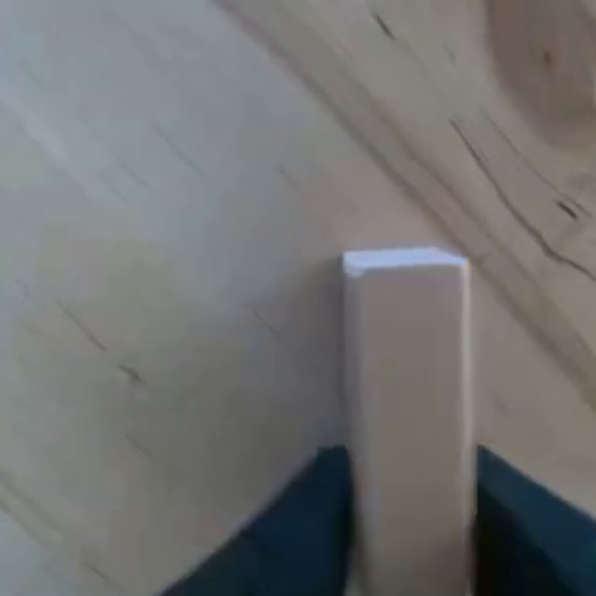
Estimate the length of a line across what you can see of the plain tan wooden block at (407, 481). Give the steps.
True size ~ 1.5 cm
Endpoints: (356, 482), (472, 480)
Apparent size = sqrt((472 - 356)**2 + (482 - 480)**2) = 116 px
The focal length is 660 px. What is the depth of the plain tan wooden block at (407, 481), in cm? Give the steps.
Distance from the camera = focal length * true size / apparent size = 660 * 1.5 / 116 = 8.5 cm
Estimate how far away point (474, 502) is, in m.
0.089
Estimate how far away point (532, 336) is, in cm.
10.3
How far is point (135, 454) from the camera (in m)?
0.106
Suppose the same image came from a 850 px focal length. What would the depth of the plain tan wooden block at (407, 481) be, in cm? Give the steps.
Distance from the camera = focal length * true size / apparent size = 850 * 1.5 / 116 = 11.0 cm
